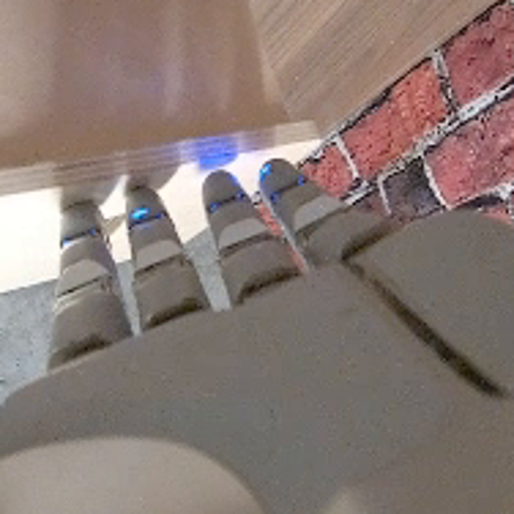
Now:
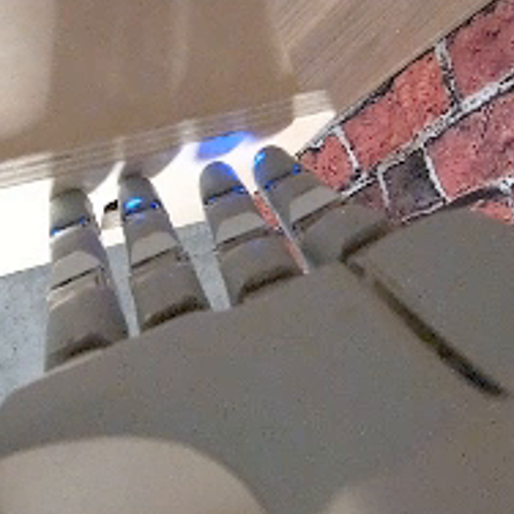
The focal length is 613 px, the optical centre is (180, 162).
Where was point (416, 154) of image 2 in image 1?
[416, 162]
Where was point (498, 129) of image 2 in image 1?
[496, 137]
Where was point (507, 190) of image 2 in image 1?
[506, 197]
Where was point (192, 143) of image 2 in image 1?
[191, 161]
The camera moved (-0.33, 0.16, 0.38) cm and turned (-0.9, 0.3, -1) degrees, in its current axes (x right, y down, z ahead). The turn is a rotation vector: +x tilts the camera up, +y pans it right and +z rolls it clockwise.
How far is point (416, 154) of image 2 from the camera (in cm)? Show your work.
Same point in image 1: (416, 162)
Lens distortion: small
With the camera's turn undone = (416, 162) rotated by (0.9, -0.3, 1) degrees = (412, 156)
Disparity in x = 412 - 416 = -4 px, too small to triangulate
Depth by eye: about 61.3 cm
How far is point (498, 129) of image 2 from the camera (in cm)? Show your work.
Same point in image 1: (496, 137)
Lens distortion: small
With the camera's turn undone = (496, 137) rotated by (0.9, -0.3, 1) degrees = (493, 133)
Disparity in x = 493 - 498 = -5 px, too small to triangulate
Depth by eye: about 52.2 cm
